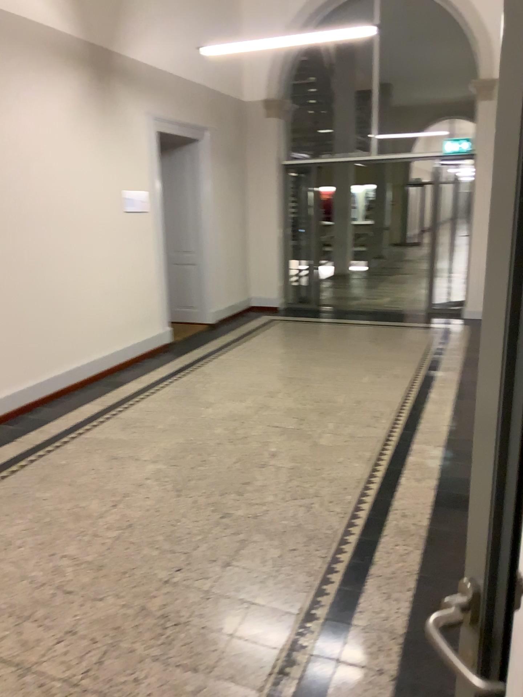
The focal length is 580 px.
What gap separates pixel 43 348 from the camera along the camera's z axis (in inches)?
192

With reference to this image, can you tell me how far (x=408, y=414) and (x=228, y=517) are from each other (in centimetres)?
190

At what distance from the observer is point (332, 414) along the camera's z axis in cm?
438

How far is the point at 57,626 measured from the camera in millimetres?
2227

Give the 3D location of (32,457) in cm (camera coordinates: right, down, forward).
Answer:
(-147, 75, 372)

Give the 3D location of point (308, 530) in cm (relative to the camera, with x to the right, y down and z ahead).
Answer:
(23, 94, 285)

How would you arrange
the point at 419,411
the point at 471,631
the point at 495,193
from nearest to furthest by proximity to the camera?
the point at 495,193
the point at 471,631
the point at 419,411

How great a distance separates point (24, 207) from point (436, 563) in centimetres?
390

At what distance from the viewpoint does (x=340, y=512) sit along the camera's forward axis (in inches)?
119

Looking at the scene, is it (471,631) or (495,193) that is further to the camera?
(471,631)

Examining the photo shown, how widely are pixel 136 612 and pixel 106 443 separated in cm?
175

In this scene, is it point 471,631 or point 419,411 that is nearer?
point 471,631

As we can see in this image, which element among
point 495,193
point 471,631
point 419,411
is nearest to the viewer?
point 495,193

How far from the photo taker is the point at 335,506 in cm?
308

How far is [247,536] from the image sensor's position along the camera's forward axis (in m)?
2.81

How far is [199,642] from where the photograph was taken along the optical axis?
7.02 ft

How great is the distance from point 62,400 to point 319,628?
3.24m

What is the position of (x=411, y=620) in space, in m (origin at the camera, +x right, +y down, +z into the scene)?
(0.58, 1.07, 2.20)

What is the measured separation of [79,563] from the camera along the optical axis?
2.62 metres

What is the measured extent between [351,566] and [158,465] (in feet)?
4.84

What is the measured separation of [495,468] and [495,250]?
275 mm

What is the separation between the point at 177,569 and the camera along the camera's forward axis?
2.57 metres
